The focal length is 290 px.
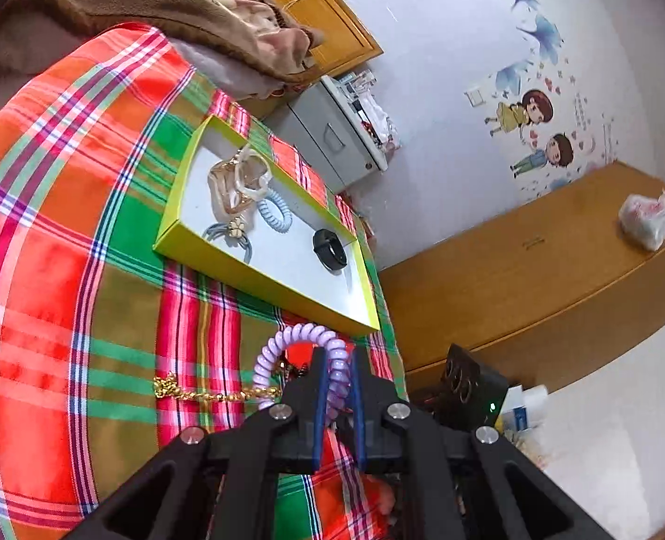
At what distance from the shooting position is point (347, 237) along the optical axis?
0.428 metres

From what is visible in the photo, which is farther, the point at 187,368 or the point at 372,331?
the point at 372,331

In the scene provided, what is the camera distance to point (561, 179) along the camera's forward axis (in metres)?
1.232

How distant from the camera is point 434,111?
122.5 cm

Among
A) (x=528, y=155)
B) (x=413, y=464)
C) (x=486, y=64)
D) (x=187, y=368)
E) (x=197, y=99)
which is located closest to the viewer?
(x=413, y=464)

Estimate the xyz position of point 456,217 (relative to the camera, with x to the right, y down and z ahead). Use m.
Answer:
(0.700, -0.302, 1.504)

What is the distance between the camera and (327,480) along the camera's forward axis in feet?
0.656

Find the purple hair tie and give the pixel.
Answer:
[295, 347]

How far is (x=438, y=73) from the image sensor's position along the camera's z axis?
111.0 centimetres

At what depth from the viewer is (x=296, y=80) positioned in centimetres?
69.4

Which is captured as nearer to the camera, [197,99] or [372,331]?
[197,99]

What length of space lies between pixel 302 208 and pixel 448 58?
133.5 cm

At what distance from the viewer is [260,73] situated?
0.548 meters

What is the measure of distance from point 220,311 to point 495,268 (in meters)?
1.228

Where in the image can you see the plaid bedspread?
[61, 249]

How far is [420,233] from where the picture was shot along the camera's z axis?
1587 millimetres

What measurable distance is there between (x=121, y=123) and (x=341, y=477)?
1.184ft

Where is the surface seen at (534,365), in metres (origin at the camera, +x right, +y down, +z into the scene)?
(0.805, 0.376, 0.897)

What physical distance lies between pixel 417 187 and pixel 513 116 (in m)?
0.693

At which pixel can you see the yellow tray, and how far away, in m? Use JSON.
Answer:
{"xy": [267, 293], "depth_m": 0.230}
